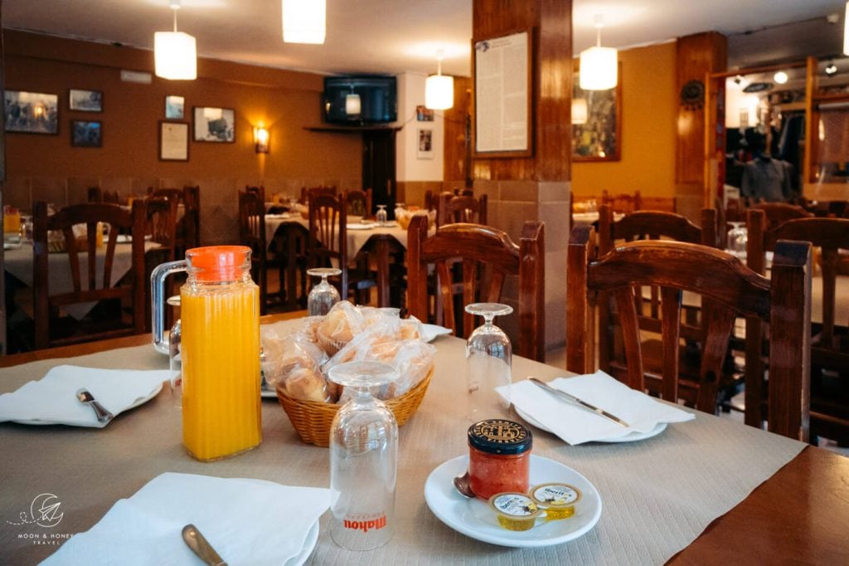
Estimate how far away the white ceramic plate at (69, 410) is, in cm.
101.0
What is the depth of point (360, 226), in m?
4.758
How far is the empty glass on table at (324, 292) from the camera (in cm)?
135.7
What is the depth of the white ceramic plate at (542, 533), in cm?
66.6
